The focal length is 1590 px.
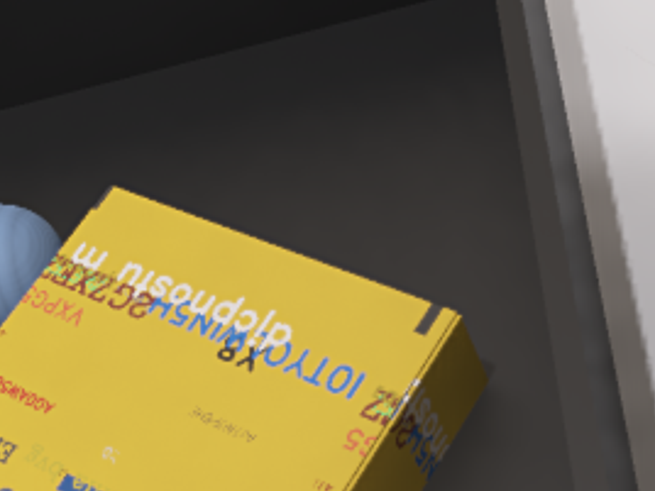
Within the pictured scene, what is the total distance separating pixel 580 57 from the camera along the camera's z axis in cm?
47.6

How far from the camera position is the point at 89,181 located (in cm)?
50.2

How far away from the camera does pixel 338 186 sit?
0.470 meters

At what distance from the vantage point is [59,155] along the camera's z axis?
51.4 centimetres

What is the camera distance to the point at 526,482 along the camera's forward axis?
0.396m

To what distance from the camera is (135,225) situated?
0.442m
